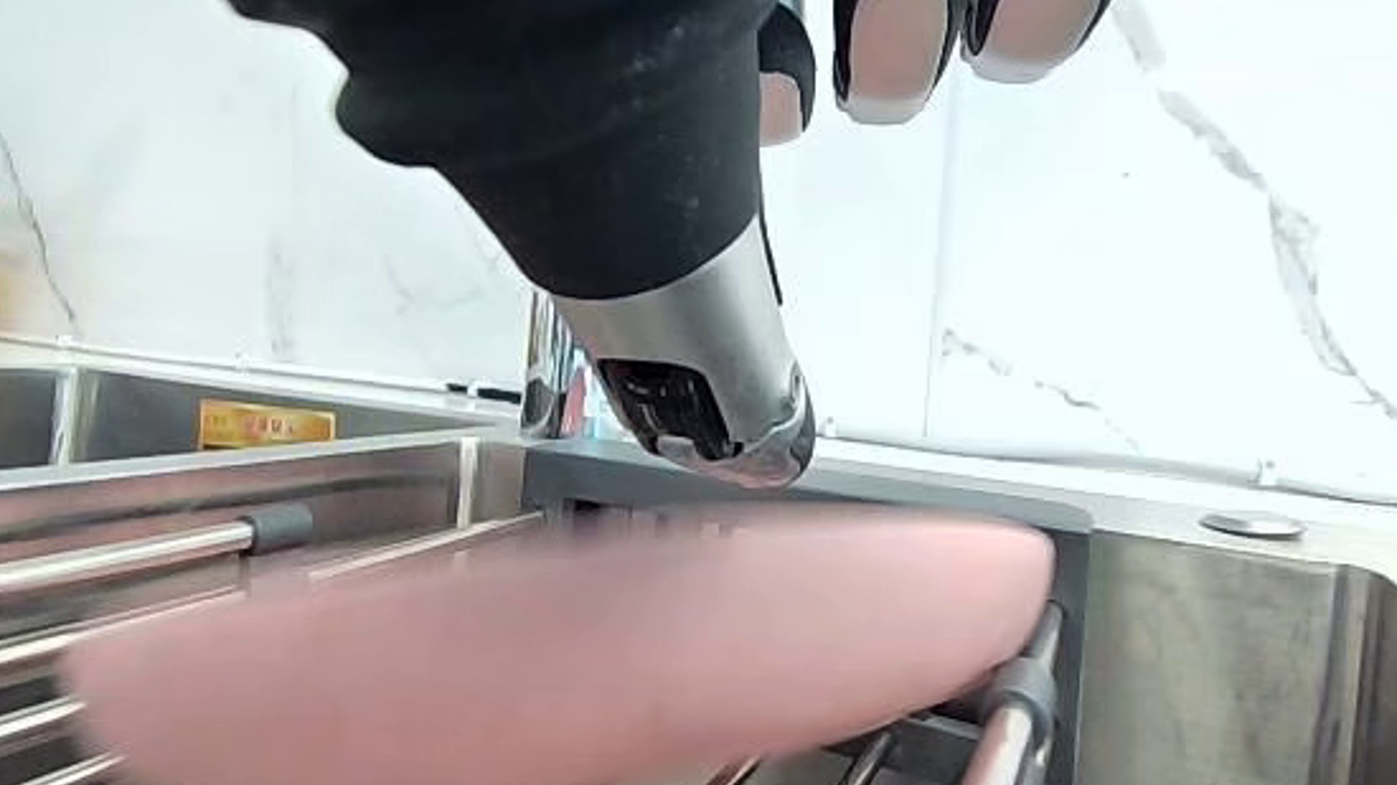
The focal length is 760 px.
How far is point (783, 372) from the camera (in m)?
0.094
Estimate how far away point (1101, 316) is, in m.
0.424
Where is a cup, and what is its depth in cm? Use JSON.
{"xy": [552, 664], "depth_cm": 12.0}
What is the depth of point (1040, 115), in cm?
46.9
